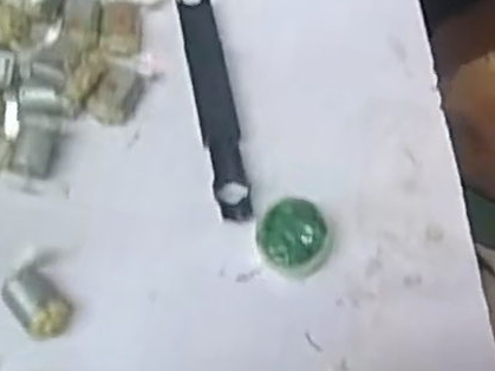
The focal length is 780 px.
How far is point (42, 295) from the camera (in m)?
0.327
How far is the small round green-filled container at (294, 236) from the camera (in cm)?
35.7
